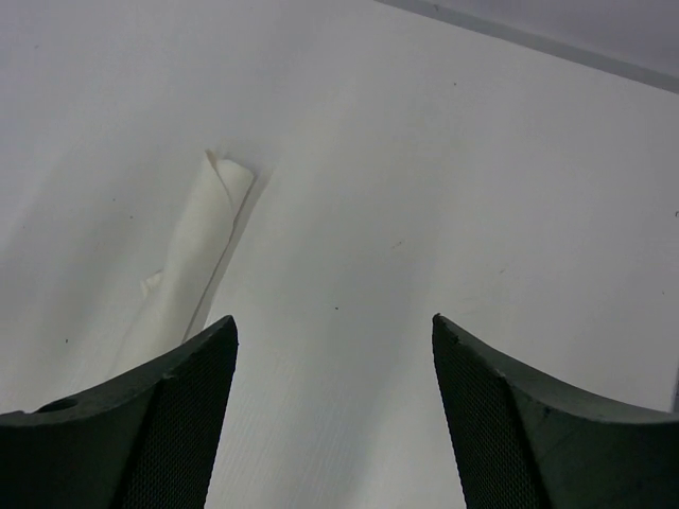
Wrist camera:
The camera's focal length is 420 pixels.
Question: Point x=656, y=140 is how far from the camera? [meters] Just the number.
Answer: 0.445

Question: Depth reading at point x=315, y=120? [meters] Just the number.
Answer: 0.453

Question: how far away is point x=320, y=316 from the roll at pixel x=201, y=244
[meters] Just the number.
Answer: 0.141

